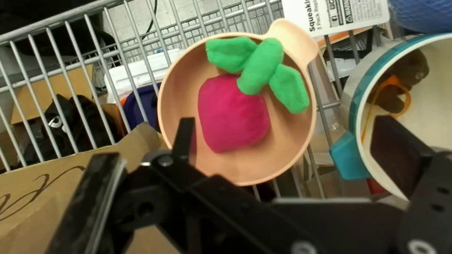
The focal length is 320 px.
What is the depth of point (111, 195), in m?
0.095
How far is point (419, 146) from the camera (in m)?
0.127
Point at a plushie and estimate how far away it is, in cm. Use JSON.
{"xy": [232, 116], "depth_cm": 23.7}
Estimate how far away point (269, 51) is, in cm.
21.6
